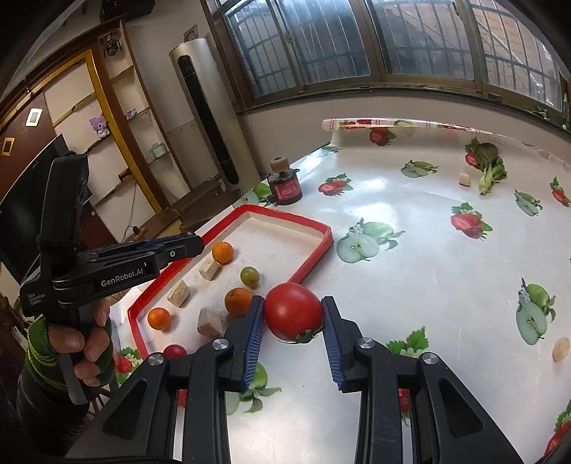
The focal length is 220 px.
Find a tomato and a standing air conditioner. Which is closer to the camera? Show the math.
Tomato: pixel (293, 309), depth ~ 10.5 cm
Standing air conditioner: pixel (207, 107), depth ~ 147.7 cm
Comparison: 10.5 < 147.7
Closer to the camera: tomato
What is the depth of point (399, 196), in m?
0.347
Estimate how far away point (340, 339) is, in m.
0.079
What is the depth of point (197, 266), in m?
0.358
